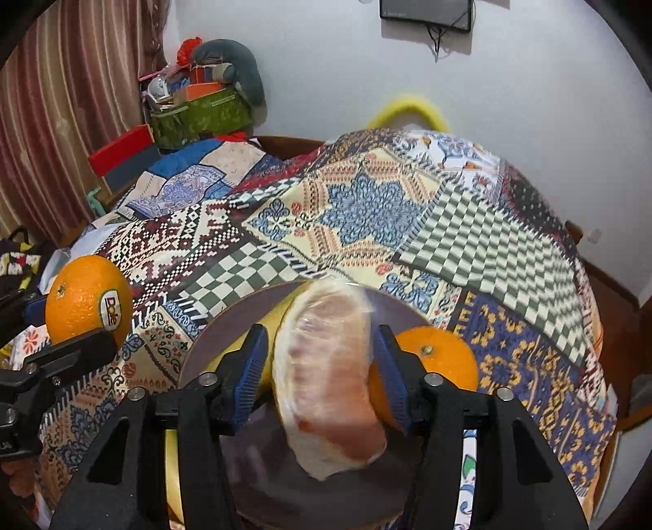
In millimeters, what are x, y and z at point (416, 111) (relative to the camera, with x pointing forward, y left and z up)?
(974, -472, 762)

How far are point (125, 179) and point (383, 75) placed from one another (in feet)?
4.01

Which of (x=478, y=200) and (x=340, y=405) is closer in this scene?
(x=340, y=405)

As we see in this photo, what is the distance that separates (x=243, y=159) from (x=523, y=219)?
0.80 m

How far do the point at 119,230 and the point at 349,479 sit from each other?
39.8 cm

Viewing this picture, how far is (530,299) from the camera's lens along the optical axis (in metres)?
0.19

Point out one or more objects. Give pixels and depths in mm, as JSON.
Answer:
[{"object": "plastic-wrapped pomelo wedge", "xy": [328, 379], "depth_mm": 139}, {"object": "dark brown plate", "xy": [228, 330], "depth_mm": 180}]

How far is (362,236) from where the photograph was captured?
0.893 ft

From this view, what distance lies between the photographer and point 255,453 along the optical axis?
0.12 meters

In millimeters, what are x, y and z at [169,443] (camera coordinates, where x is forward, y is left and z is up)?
(108, 93, -107)

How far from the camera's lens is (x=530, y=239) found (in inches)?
10.45

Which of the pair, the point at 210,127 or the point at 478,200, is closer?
the point at 478,200

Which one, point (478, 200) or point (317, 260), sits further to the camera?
point (478, 200)

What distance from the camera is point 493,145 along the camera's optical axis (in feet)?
2.90

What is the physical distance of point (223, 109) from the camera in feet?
3.82

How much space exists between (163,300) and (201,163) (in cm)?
73.9

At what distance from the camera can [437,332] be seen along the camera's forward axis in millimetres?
135

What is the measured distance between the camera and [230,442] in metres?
0.13
